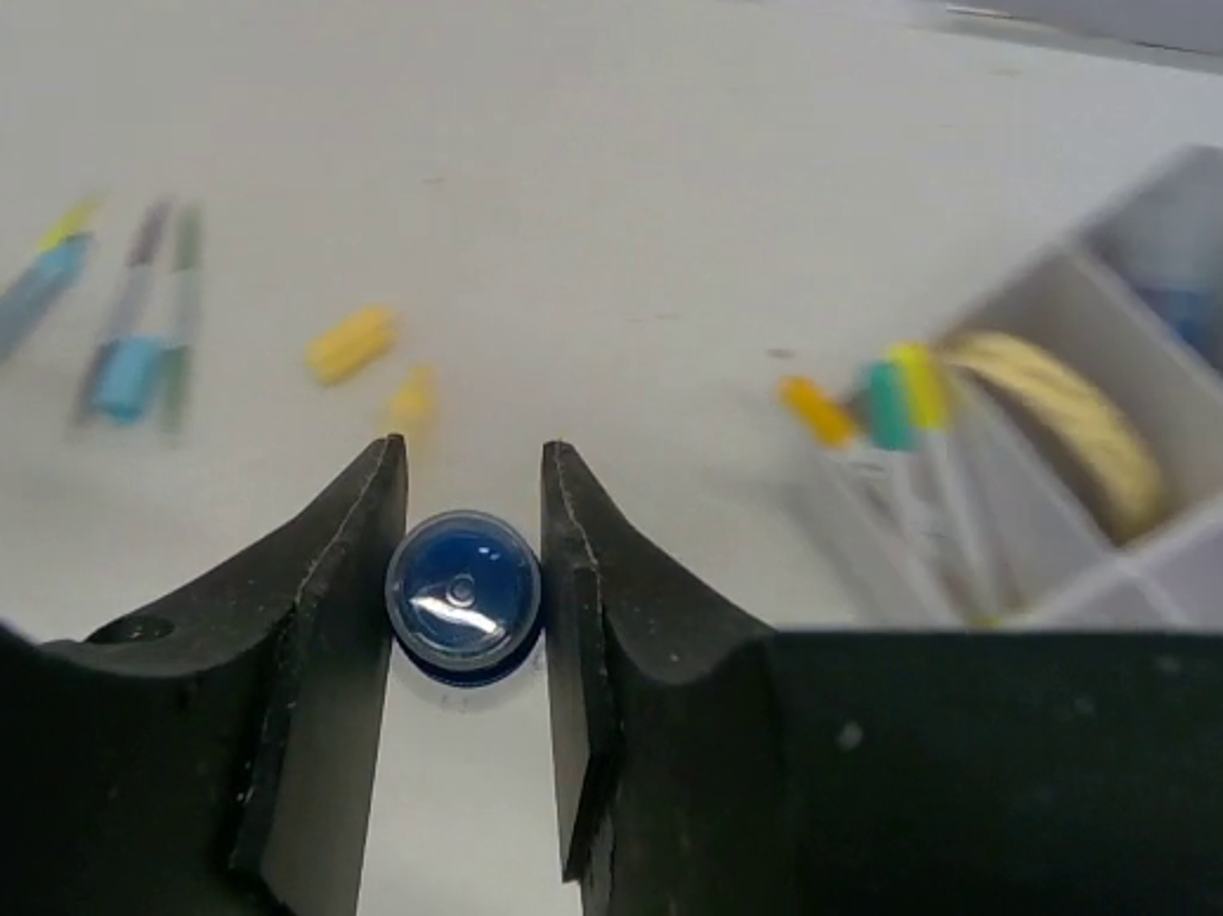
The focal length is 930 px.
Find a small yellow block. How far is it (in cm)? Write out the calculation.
Pixel: (336, 355)
Edges: (313, 370), (393, 317)
Span in the image = sqrt((393 - 313)**2 + (370 - 317)**2) = 96 px
True span ~ 4.7 cm
Depth = focal length * true span / span in the image = 930 * 4.7 / 96 = 45.5 cm
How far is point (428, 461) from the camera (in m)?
0.433
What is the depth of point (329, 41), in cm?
57.4
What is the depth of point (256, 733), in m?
0.063
